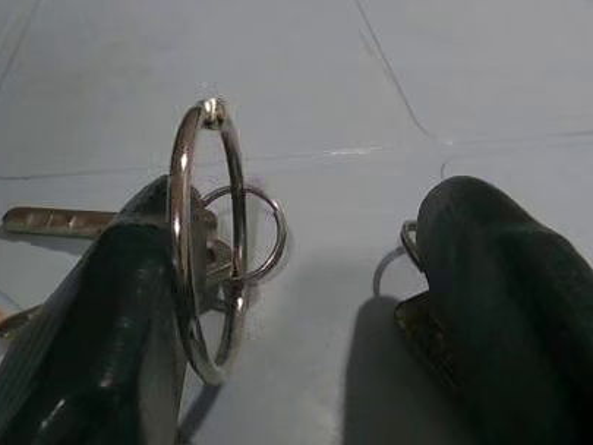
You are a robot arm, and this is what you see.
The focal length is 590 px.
Let me know whether the spot at pixel (447, 155) is farther from the camera than 0.09 meters.
Yes

what is distance of the spot at pixel (510, 117) to the camera
0.165 meters

Distance of the spot at pixel (202, 40) from the lens?
0.170 meters

So is the spot at pixel (174, 407) further from the camera than 0.2 meters, would you say?
No

